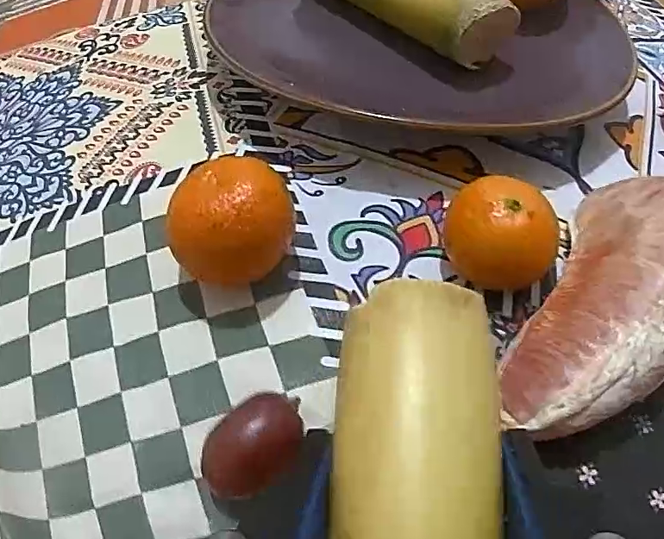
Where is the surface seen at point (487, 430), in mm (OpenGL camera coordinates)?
(30, -32, -99)

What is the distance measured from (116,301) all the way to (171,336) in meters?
0.024

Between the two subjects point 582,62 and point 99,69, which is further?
point 99,69

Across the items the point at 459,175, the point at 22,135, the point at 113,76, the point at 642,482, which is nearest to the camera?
the point at 642,482

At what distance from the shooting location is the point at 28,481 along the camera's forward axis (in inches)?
4.78

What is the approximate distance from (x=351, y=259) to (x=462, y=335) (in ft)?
0.199

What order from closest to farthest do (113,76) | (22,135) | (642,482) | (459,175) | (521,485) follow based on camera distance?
(521,485), (642,482), (459,175), (22,135), (113,76)

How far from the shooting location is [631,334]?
111 millimetres

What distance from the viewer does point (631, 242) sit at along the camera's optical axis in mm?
134

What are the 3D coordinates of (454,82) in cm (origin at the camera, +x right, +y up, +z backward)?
(4.7, 7.7, -20.3)

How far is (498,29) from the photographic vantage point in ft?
0.625

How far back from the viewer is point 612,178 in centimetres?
18.4

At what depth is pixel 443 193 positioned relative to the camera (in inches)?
7.01

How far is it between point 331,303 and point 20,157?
15.8cm

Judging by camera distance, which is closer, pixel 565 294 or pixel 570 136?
pixel 565 294

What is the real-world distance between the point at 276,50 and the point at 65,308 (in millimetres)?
130

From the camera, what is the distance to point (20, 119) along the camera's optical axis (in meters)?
0.218

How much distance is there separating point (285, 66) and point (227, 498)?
6.13 inches

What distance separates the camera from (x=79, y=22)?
0.621 m

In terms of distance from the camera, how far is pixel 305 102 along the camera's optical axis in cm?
16.9

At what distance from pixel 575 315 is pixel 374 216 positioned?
74 mm

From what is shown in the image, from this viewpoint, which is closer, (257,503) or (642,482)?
(257,503)

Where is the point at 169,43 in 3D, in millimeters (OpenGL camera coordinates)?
(-85, 114, -243)
